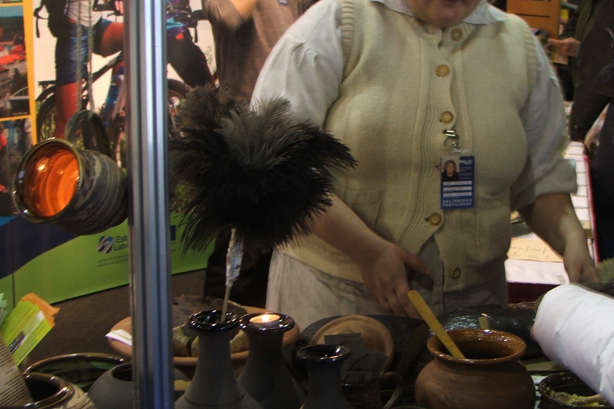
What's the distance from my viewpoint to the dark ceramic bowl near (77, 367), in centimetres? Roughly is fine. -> about 188 centimetres
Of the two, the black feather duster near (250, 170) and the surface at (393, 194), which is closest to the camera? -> the black feather duster near (250, 170)
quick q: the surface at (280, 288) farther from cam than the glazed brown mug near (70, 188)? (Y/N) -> Y
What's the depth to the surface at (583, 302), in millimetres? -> about 1848 millimetres
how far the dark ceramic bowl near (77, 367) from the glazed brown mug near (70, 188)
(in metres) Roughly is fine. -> about 0.43 metres
